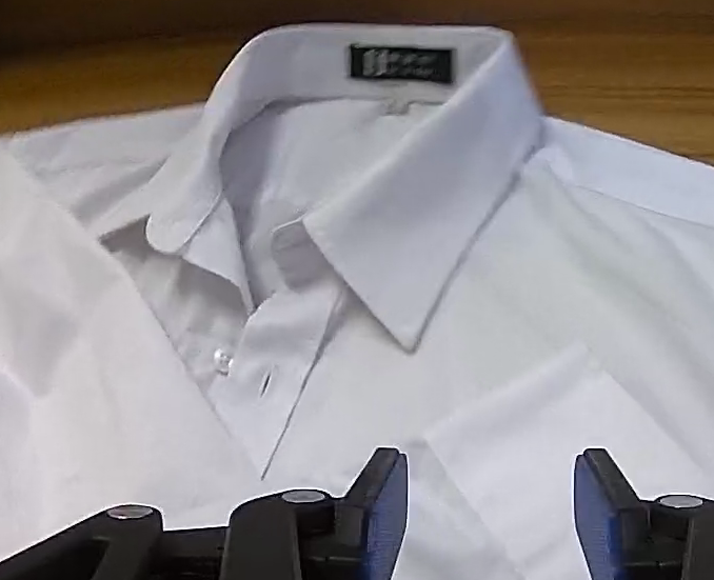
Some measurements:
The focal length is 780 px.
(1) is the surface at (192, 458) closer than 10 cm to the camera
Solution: No.
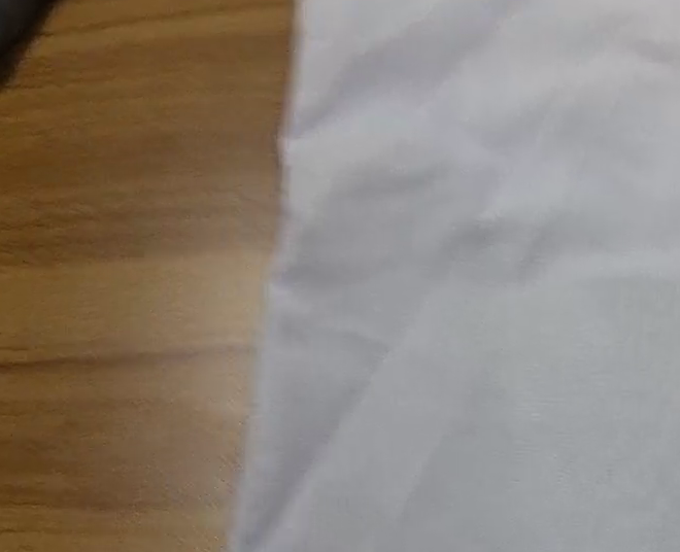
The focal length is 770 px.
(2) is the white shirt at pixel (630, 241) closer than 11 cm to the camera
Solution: No.
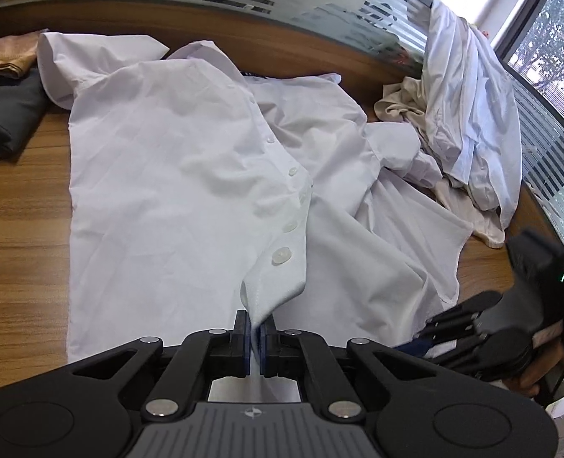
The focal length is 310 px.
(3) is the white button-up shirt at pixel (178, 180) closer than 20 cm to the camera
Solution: No.
